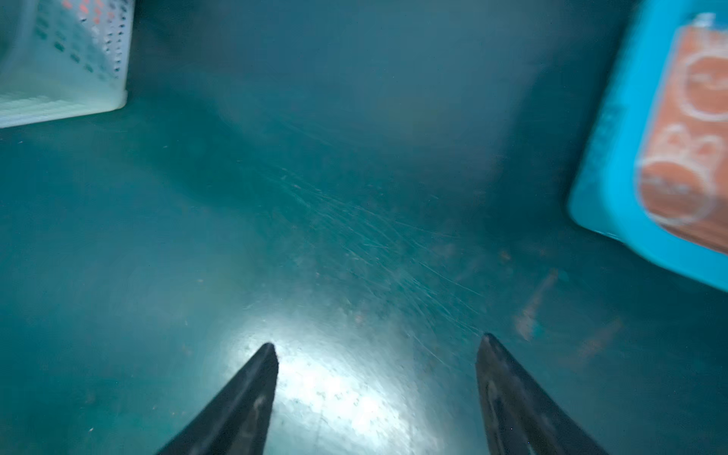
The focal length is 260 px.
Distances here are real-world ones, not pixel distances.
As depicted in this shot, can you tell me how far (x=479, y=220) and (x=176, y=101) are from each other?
13.51 inches

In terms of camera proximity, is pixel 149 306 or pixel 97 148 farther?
pixel 97 148

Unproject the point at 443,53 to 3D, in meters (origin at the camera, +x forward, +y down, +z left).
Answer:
(0.247, -0.144, -0.075)

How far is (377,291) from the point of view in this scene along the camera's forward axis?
0.23m

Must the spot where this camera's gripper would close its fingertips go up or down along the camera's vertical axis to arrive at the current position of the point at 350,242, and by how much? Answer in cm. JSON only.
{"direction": "up", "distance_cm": 2.5}

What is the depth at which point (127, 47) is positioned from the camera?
300 mm

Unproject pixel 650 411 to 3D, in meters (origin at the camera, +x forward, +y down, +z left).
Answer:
(0.185, 0.136, -0.207)

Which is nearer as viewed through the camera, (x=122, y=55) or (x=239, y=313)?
(x=239, y=313)

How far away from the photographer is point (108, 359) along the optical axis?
258mm

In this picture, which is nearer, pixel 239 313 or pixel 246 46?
pixel 239 313

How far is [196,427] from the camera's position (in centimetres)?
6.0

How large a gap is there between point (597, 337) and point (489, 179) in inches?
5.50

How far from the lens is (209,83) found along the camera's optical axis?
0.29 meters

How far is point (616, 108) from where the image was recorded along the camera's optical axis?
0.415ft

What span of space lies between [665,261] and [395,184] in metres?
0.17

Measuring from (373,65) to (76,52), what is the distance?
285mm

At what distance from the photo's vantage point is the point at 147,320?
0.26 meters

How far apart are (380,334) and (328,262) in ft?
0.24

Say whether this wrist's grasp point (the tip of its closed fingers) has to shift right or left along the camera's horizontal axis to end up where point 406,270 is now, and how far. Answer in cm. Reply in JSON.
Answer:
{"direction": "right", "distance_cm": 3.7}

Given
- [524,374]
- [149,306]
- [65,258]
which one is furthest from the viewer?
[65,258]

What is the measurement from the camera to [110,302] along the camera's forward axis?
267 millimetres

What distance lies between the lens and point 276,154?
26.0 centimetres

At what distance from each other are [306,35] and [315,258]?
22.2 centimetres

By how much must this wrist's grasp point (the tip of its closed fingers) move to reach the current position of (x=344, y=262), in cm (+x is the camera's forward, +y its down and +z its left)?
(14.0, -0.8, 1.8)

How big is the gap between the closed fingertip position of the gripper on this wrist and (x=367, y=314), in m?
0.14

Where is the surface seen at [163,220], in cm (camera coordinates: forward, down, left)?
(27.0, 0.7, 21.4)

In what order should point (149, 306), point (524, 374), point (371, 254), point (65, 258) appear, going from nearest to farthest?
point (524, 374), point (371, 254), point (149, 306), point (65, 258)
